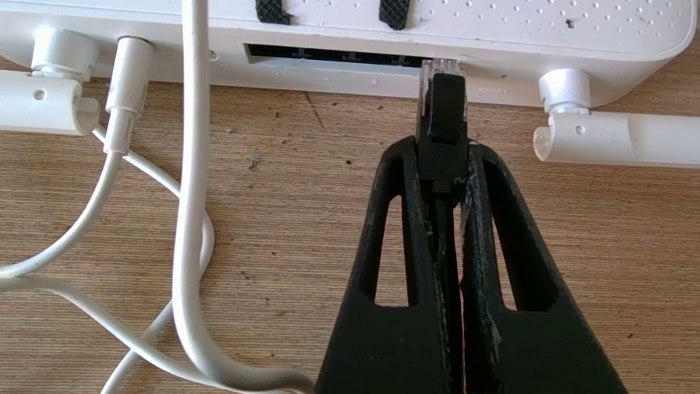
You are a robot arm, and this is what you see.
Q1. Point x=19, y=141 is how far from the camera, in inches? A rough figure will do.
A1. 6

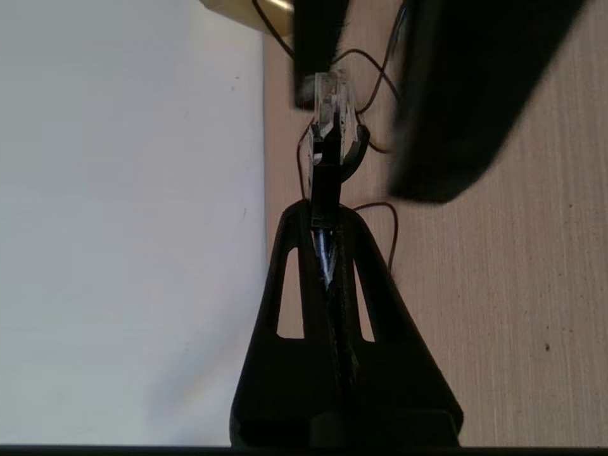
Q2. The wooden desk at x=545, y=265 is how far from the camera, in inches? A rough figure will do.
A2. 13

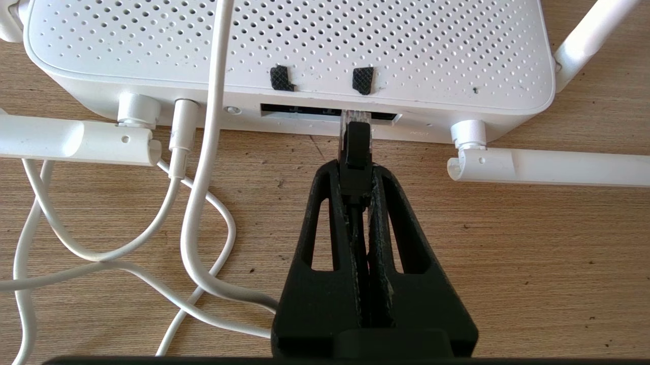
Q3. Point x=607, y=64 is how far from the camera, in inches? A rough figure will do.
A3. 8

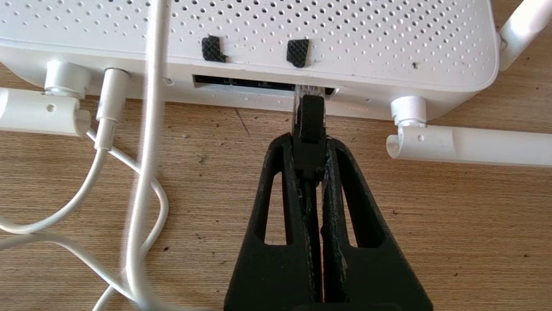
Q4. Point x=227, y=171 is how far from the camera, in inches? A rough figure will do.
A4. 6

